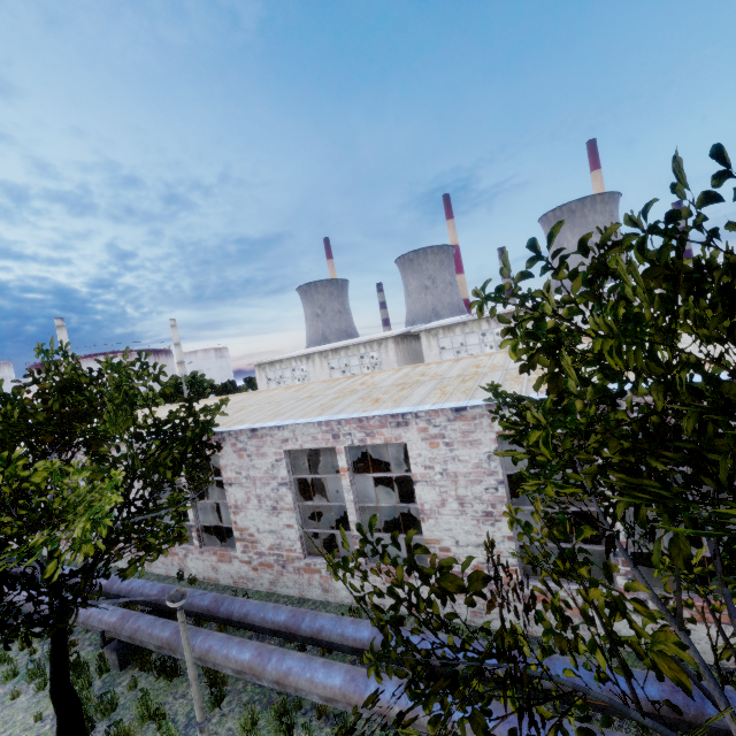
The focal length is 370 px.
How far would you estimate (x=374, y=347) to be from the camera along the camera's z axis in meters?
33.3

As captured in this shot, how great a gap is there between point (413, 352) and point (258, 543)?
2787cm

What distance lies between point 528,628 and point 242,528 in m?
8.07

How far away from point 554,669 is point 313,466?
31.1ft

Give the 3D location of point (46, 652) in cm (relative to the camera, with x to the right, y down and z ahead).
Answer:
(-848, 750, 970)

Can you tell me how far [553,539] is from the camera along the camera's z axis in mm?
2934

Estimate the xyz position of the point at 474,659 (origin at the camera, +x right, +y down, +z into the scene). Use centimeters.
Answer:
(87, 238, 301)

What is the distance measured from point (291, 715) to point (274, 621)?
5.34ft

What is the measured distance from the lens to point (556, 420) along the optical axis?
224 centimetres

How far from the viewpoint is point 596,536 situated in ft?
35.0

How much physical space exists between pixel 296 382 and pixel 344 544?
4349 cm

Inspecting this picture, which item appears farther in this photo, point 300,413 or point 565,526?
point 300,413

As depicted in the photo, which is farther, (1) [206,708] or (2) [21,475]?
(1) [206,708]

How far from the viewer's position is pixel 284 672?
646 centimetres

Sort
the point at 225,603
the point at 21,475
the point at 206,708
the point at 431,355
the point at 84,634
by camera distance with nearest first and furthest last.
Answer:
the point at 21,475 < the point at 206,708 < the point at 225,603 < the point at 84,634 < the point at 431,355

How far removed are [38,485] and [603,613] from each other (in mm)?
6417

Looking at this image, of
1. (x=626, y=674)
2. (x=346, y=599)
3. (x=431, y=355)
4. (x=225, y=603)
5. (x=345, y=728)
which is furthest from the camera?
(x=431, y=355)

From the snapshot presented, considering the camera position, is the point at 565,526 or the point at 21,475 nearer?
the point at 565,526

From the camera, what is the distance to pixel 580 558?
27.3 ft

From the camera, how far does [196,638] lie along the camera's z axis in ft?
25.1

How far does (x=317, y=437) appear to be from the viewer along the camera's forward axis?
968 cm

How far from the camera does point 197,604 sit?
9.00 metres

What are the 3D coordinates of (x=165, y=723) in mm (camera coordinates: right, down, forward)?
(-3749, 6574, 6797)
